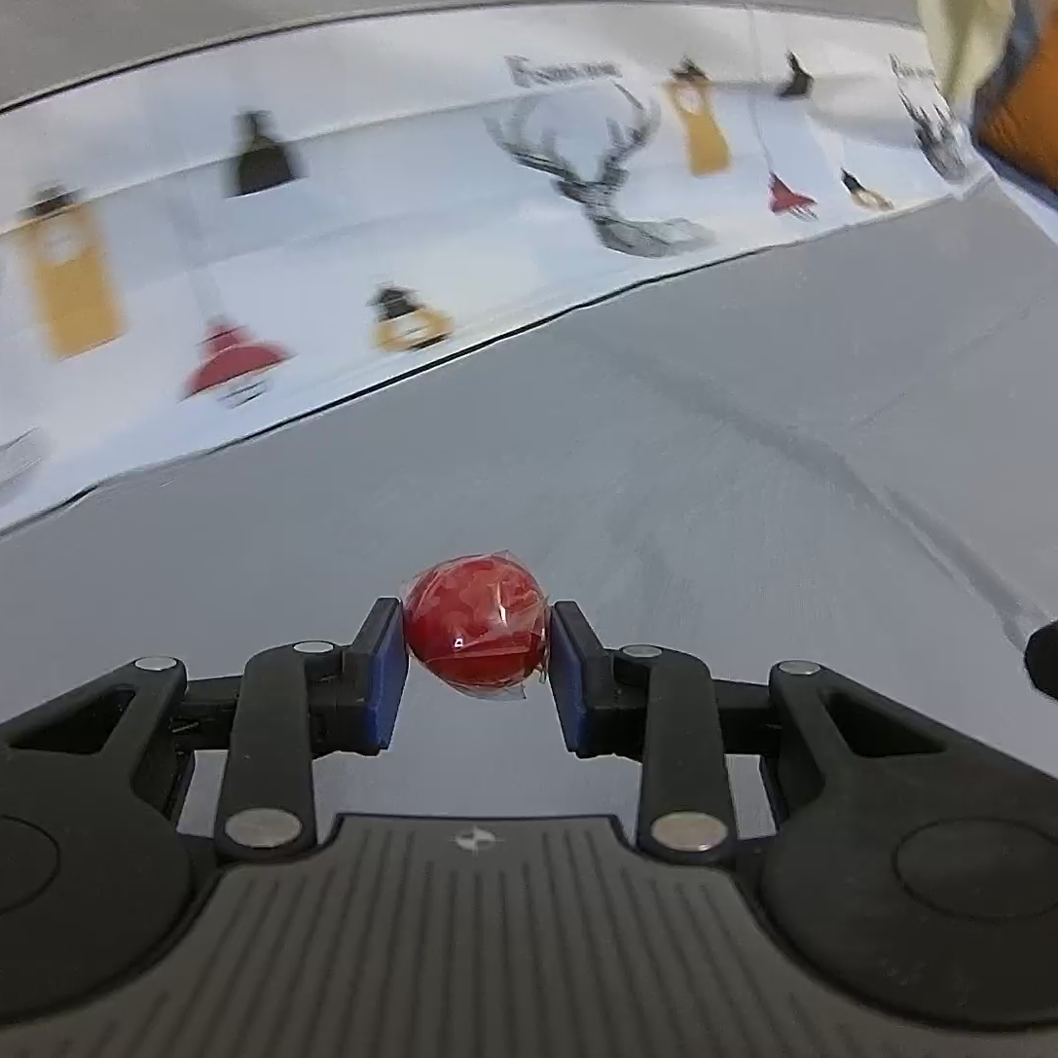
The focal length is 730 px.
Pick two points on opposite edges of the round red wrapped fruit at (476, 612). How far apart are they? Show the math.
Actual size: about 2.8 cm
Edge pixels: (474, 554), (479, 695)
Size in pixels = sqrt((479 - 474)^2 + (695 - 554)^2) = 141 px
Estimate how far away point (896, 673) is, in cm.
33.3
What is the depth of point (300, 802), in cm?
6.4
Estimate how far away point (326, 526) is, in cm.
41.2
